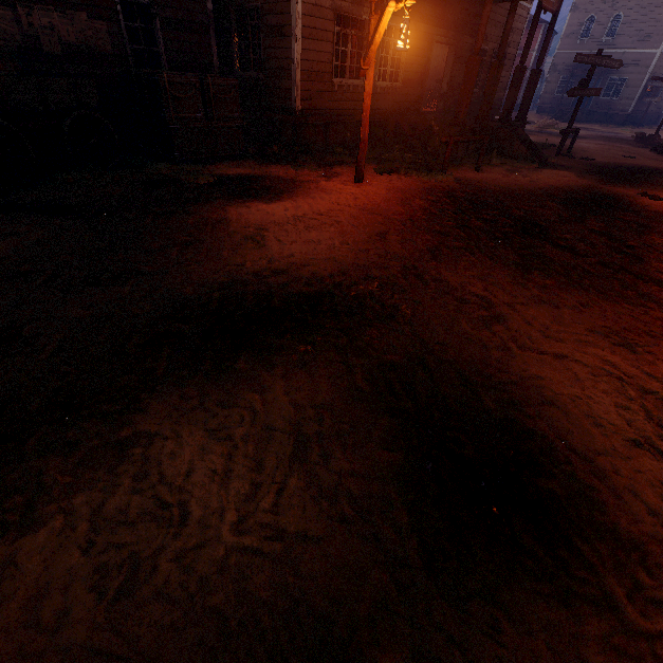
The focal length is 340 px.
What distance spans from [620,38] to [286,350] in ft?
137

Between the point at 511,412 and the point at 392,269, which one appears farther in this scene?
the point at 392,269

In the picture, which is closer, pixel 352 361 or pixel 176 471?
pixel 176 471

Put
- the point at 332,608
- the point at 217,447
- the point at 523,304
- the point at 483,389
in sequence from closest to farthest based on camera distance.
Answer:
the point at 332,608 → the point at 217,447 → the point at 483,389 → the point at 523,304

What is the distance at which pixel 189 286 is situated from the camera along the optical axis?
378 centimetres

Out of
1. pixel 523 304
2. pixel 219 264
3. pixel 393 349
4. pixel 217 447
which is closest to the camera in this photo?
pixel 217 447

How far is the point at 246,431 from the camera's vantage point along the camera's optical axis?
228 centimetres

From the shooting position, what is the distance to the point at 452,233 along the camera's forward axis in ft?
18.6

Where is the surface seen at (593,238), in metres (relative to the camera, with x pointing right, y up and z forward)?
(4.55, 1.62, 5.89)

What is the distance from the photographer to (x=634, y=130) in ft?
88.3

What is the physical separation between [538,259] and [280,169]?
6.43 meters

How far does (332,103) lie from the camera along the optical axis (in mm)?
10028

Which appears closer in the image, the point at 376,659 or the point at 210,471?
the point at 376,659

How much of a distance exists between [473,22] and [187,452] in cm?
1773

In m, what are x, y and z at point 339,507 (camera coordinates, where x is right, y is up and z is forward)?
(0.05, -1.00, 1.92)

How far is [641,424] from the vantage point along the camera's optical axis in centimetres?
252

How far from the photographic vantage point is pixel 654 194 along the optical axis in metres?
8.57

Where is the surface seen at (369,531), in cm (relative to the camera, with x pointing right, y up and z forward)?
(20, -108, 182)

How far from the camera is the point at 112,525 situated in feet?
5.79

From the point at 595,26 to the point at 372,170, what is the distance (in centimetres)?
3562

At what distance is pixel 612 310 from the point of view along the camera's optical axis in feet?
12.8

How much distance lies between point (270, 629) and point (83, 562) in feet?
3.15

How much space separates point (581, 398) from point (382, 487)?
189cm
